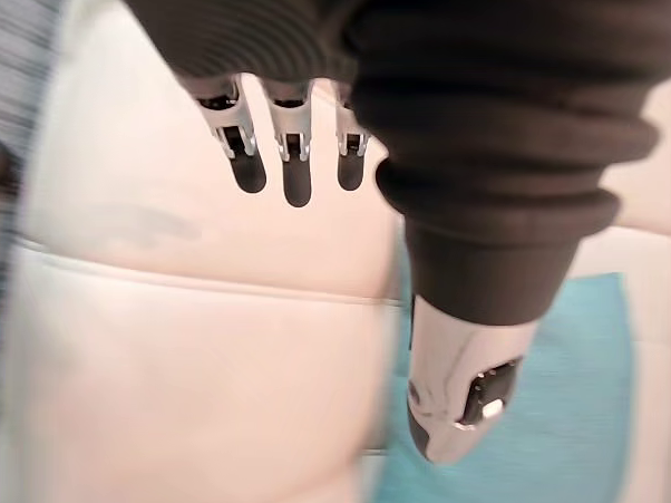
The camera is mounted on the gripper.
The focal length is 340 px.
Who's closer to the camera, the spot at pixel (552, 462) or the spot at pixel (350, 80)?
Pretty sure it's the spot at pixel (350, 80).

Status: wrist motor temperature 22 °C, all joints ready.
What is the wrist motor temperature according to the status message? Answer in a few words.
22 °C

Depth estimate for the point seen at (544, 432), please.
About 14.2 inches.

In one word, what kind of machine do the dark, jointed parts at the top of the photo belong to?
Robot

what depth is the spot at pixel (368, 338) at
The camera is 15.9 inches from the spot at pixel (368, 338).

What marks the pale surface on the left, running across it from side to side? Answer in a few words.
A seam line

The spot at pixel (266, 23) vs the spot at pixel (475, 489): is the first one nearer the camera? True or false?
True.

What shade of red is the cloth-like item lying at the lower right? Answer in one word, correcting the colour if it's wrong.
Turquoise

